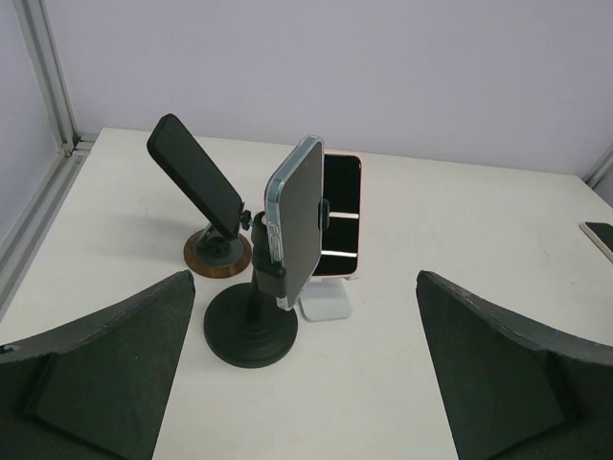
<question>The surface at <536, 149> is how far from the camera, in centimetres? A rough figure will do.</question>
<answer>86 centimetres</answer>
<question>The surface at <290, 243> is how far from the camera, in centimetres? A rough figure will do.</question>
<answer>29 centimetres</answer>
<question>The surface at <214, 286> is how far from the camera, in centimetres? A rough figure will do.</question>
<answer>49 centimetres</answer>
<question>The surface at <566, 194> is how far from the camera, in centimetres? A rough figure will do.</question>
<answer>85 centimetres</answer>
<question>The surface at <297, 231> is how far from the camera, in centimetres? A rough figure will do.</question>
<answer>30 centimetres</answer>
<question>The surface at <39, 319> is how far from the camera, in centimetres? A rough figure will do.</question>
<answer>42 centimetres</answer>
